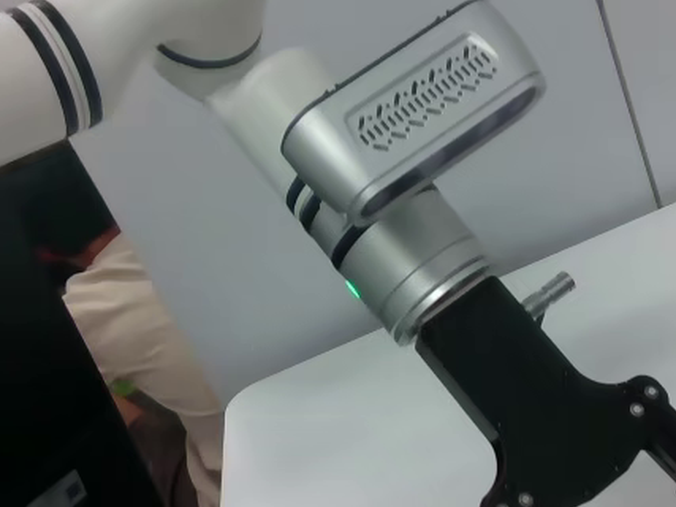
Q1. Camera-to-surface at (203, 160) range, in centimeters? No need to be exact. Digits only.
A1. 71

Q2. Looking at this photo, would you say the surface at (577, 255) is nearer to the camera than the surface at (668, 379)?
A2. Nope

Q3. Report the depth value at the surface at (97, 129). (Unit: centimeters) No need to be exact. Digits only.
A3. 70

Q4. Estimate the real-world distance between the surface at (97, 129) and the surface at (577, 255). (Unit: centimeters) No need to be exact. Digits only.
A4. 36

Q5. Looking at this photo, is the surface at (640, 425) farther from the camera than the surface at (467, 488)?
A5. Nope

